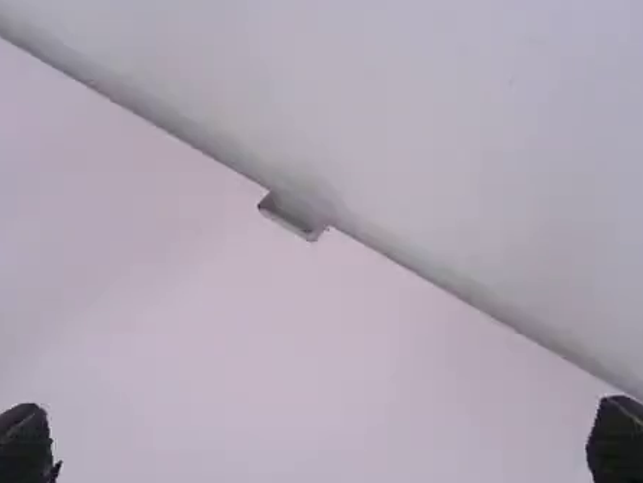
Input: In this image, which is closer: the point at (71, 75) or the point at (305, 274)?
Output: The point at (305, 274)
Input: Tell me the distance from the camera to the point at (265, 239).
Output: Approximately 511 mm
Input: Camera distance of the point at (94, 386)?
Output: Approximately 384 mm
Input: What depth does the camera see the point at (243, 234) at?
Output: Approximately 508 mm
